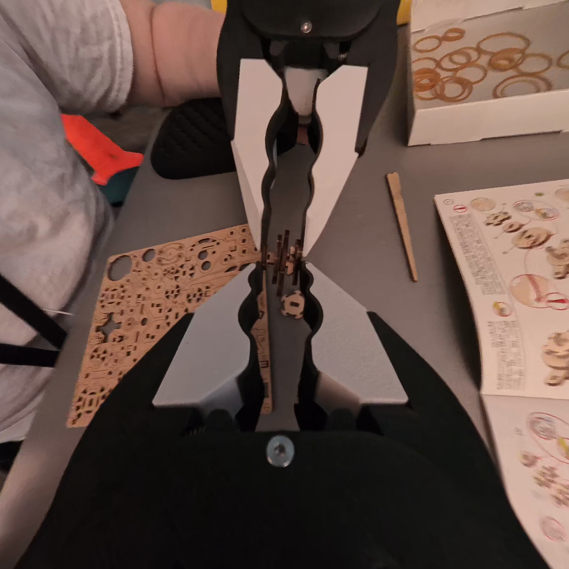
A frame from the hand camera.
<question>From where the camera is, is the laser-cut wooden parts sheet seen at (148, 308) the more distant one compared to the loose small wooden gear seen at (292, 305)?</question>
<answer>yep</answer>
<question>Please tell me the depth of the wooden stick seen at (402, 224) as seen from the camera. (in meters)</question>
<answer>Around 0.190 meters.</answer>
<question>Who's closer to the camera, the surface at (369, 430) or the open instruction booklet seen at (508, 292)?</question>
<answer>Going with the surface at (369, 430).</answer>
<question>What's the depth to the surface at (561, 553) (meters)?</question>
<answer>Roughly 0.109 meters.</answer>
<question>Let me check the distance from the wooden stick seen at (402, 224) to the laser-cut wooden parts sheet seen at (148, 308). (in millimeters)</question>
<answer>Looks like 236 millimeters.</answer>
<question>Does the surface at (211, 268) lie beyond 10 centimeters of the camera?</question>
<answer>yep</answer>
